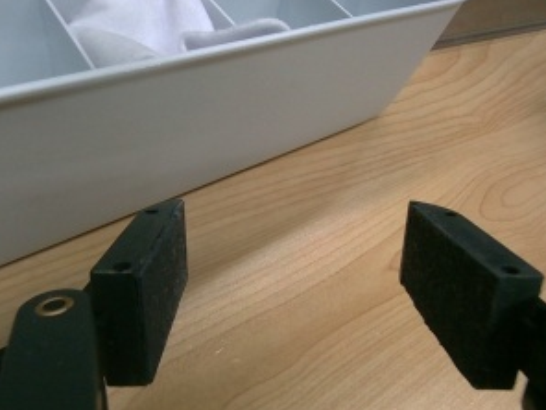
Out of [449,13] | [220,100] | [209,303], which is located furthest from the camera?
[449,13]

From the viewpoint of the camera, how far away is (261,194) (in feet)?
0.624

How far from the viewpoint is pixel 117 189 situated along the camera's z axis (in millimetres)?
137

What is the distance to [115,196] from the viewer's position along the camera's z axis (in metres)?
0.141

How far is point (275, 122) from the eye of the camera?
0.167m

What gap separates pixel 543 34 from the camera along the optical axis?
0.397 metres

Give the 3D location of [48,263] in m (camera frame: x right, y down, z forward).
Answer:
(-0.084, 0.022, 0.144)

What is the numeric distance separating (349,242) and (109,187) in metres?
0.109

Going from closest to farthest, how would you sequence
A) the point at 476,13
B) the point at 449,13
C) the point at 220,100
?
1. the point at 220,100
2. the point at 449,13
3. the point at 476,13

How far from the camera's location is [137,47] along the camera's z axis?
125mm

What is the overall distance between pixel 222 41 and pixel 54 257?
0.100 meters

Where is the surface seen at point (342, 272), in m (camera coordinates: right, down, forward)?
(0.031, 0.030, 0.178)

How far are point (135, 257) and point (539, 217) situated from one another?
0.810ft

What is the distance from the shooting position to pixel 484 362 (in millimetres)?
71

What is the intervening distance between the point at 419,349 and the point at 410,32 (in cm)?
13.4

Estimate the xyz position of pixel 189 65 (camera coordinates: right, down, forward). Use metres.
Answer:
(-0.023, -0.038, 0.108)

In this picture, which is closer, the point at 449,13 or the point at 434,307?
the point at 434,307

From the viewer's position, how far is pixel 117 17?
0.145 m

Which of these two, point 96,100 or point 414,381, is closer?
point 96,100

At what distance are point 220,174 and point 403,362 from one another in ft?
0.360

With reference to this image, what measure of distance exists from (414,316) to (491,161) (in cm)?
13.4

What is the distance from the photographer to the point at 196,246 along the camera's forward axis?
0.165m

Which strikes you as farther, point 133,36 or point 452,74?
point 452,74
